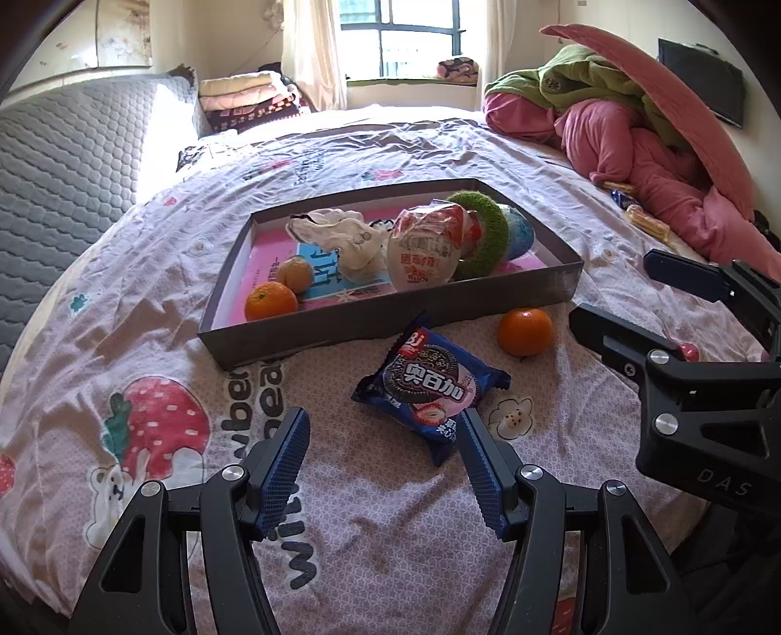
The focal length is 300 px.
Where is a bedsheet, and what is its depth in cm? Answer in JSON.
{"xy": [348, 543], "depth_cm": 12.0}
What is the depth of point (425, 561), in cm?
11.1
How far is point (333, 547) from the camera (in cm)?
11.9
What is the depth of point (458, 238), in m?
0.20
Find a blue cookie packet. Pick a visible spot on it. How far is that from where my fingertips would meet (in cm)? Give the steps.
Where the fingertips would meet: pixel (385, 413), depth ≈ 13.1 cm
Blue cookie packet: pixel (427, 380), depth ≈ 16.1 cm
Ahead = object depth − fingertip depth = 16.1 − 13.1 = 3.0 cm
Right of the fingertips ≈ 2.3 cm
Down from the fingertips ≈ -1.0 cm
Straight-line distance = √(ahead² + right² + down²) = √(3.0² + 2.3² + (-1.0)²) = 3.9 cm
